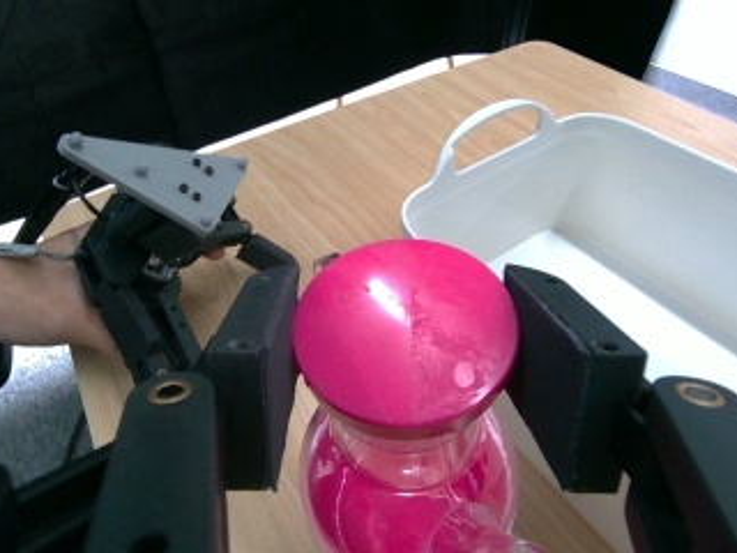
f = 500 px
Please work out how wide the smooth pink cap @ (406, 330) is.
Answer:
~36 millimeters.
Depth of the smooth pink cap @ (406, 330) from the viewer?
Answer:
~79 millimeters.
